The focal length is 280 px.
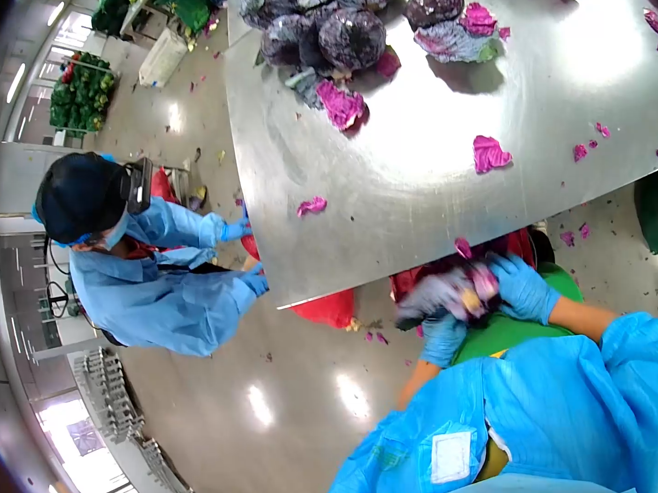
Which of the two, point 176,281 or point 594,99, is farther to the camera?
point 176,281

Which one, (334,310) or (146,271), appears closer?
(146,271)

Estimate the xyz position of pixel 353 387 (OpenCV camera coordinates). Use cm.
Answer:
(11.0, 79.6, 144.9)

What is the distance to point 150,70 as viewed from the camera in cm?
202.6

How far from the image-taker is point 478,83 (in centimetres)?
36.6

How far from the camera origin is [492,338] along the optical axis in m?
0.427

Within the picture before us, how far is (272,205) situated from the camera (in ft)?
1.905

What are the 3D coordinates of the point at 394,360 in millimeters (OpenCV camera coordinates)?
(313, 573, 1310)

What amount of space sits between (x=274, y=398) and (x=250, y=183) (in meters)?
1.675

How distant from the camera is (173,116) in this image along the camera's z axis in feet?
7.137

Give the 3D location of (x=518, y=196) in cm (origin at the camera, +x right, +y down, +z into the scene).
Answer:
(28.8, -7.7, 35.8)

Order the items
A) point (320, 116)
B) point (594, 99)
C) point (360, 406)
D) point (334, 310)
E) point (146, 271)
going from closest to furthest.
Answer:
point (594, 99) < point (320, 116) < point (146, 271) < point (334, 310) < point (360, 406)

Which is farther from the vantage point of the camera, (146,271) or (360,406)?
(360,406)

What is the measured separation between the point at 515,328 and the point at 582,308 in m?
0.130

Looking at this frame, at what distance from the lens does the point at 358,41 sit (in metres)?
0.370

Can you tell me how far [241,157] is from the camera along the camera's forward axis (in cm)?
62.5

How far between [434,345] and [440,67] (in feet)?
1.646

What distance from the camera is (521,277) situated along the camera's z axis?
0.408 metres

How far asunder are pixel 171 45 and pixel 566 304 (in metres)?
3.321

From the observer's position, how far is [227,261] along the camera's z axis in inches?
70.93

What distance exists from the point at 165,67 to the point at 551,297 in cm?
323.4

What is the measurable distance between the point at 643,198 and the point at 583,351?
1275 millimetres

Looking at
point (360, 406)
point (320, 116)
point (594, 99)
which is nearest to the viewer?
point (594, 99)
